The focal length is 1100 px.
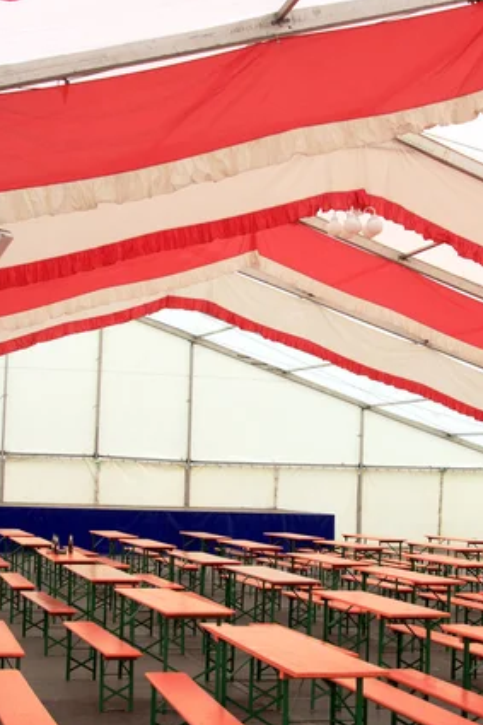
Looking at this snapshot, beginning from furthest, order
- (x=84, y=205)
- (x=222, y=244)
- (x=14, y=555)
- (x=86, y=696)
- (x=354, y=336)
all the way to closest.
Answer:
1. (x=14, y=555)
2. (x=354, y=336)
3. (x=222, y=244)
4. (x=86, y=696)
5. (x=84, y=205)

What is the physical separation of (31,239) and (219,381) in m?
13.9

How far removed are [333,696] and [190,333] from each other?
15.3 meters

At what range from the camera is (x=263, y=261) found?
39.1 ft

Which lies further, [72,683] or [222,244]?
[222,244]

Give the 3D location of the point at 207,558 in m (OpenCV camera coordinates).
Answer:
(-0.36, 2.05, 11.46)

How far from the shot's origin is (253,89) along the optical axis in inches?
242

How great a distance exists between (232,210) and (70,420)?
1304 cm

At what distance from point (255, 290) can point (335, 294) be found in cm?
255

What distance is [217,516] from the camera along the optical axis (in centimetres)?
1970

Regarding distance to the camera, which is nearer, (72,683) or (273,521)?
(72,683)

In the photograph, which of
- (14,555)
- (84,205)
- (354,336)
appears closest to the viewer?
(84,205)

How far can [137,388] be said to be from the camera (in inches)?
838

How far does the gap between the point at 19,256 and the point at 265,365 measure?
46.6ft

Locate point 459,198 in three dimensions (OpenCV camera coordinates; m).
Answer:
(1.79, -1.34, 9.06)

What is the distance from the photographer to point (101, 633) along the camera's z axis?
8171mm

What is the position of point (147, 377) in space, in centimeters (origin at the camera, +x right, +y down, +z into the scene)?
(-181, 30, 2141)

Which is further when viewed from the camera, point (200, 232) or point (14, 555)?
point (14, 555)

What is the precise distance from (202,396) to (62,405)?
109 inches

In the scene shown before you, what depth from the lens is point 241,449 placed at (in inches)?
864

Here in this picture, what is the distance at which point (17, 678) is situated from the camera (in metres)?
6.23

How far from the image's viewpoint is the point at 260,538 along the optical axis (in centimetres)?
1996

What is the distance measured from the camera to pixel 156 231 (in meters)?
8.25
